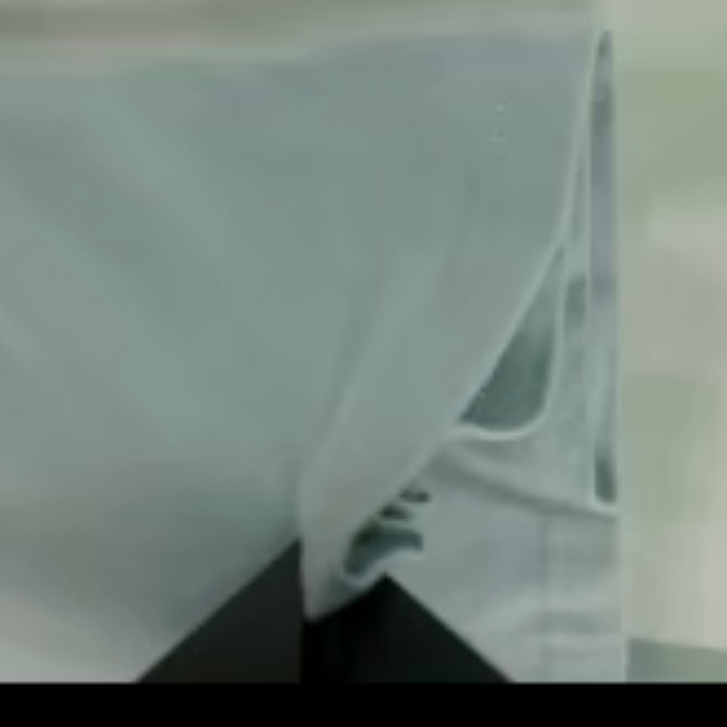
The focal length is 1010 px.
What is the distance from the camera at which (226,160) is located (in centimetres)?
25.5

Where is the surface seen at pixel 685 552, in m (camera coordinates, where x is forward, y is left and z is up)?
(0.274, -0.086, -0.051)

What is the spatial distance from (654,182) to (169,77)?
4.67 inches

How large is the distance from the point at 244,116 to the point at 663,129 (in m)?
0.098

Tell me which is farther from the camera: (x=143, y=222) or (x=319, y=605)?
(x=143, y=222)

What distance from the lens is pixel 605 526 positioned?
0.275 metres

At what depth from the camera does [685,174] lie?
0.229 metres

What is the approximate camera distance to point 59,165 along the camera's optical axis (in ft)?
0.864

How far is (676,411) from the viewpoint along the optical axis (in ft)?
0.842

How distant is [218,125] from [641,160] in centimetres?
10.2

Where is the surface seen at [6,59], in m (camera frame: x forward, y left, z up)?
(0.256, 0.092, 0.078)

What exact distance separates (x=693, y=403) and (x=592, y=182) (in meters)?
0.061

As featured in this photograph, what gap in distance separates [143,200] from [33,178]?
0.104 ft

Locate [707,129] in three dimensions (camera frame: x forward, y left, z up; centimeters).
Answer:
(22.4, -7.4, 5.1)

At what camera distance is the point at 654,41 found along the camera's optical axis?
0.724 feet

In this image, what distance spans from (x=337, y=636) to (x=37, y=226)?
0.156 metres

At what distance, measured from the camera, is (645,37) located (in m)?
0.221

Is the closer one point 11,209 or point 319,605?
point 319,605

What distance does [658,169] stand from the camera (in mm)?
230

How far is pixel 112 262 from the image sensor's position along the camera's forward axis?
27.1 cm
